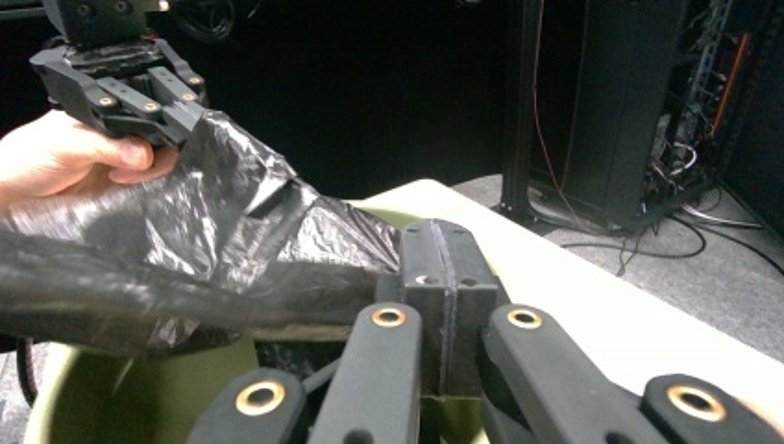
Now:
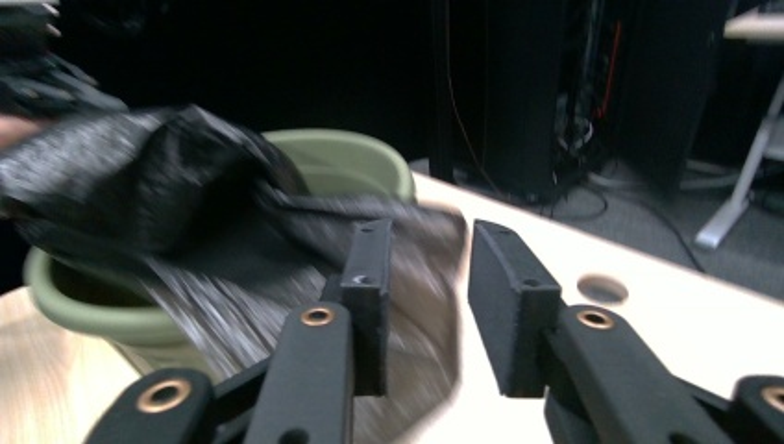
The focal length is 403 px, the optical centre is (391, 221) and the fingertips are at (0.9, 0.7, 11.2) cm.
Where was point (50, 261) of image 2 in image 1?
[70, 375]
